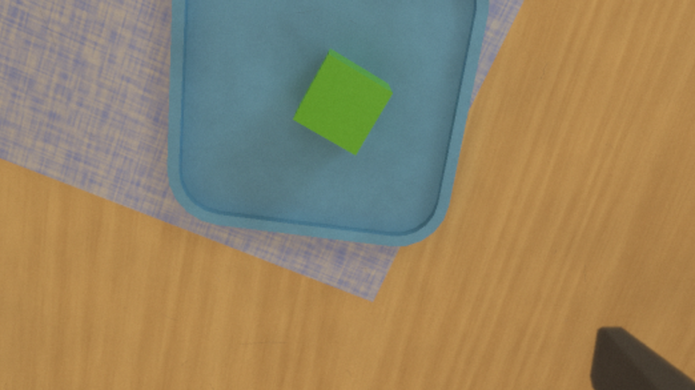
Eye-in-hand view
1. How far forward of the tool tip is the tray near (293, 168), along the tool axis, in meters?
0.280 metres
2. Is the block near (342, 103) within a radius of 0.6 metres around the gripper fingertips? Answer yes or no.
yes
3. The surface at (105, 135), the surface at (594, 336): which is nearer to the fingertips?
the surface at (105, 135)
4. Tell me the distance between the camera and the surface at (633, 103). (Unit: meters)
0.374 metres
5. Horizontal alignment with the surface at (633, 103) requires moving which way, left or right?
right
